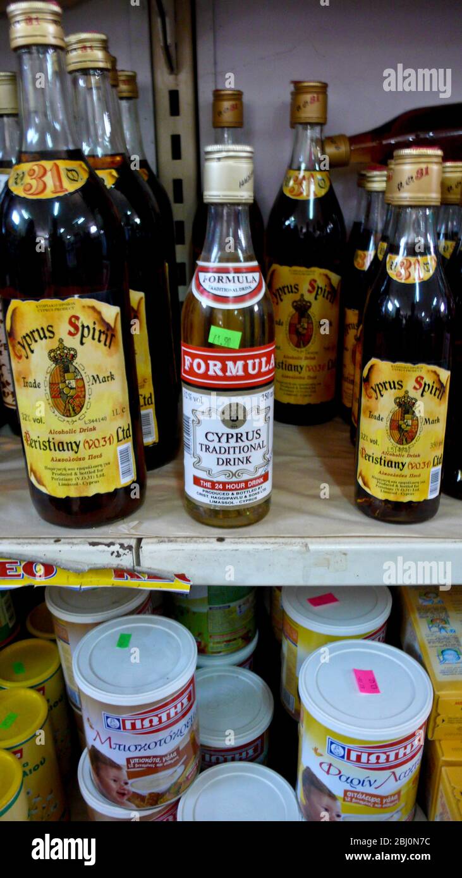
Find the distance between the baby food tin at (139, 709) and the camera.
541 mm
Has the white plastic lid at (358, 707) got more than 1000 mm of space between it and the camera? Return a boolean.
false
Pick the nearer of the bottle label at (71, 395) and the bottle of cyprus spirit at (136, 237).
the bottle label
